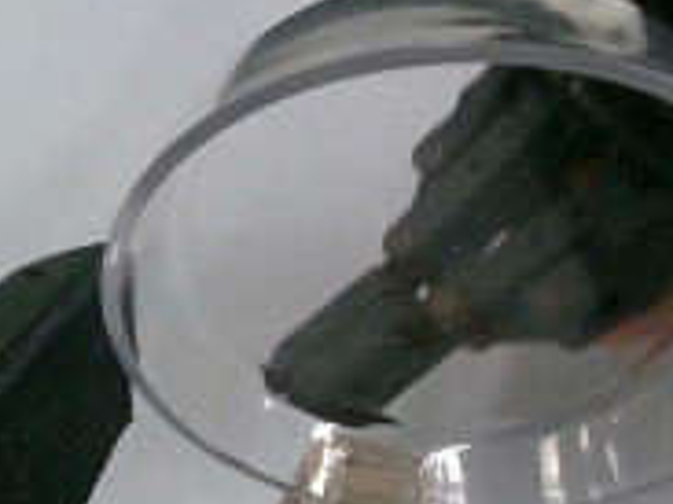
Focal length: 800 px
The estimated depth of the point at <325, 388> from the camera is 12 cm.
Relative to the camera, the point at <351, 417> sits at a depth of 12 cm.
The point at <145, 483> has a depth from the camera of 22 cm.
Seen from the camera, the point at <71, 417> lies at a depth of 8 cm.
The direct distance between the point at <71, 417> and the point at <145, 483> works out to 14 cm.
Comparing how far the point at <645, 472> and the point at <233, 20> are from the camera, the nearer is the point at <645, 472>.
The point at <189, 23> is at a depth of 33 cm.
